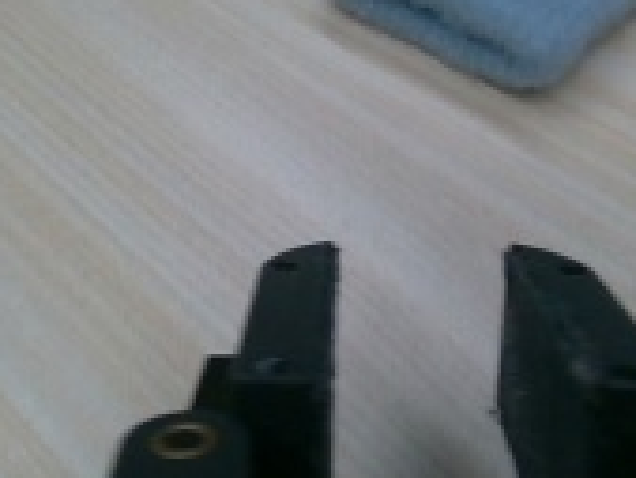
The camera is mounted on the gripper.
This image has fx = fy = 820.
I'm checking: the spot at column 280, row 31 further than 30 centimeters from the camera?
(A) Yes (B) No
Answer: (B)
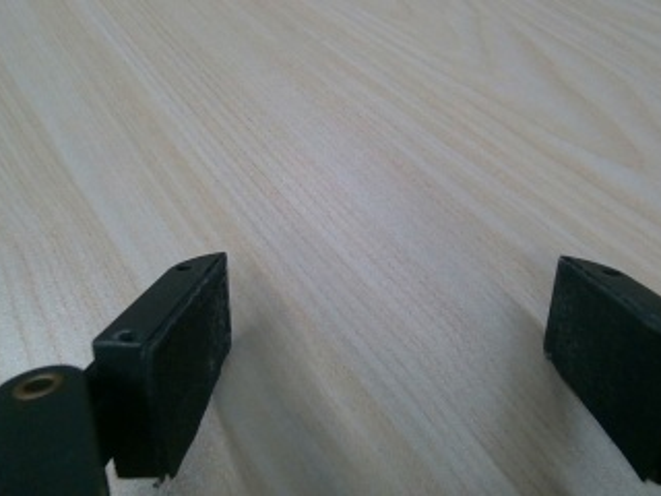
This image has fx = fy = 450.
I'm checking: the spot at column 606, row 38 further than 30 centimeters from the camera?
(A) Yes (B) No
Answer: (B)
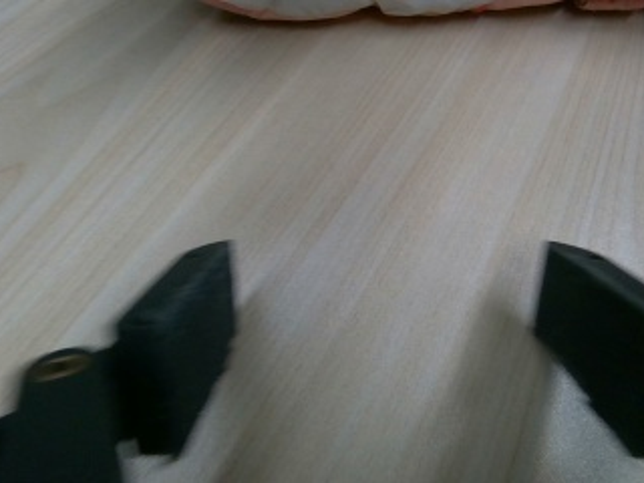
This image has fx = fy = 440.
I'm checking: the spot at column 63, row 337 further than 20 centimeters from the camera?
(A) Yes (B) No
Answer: (B)
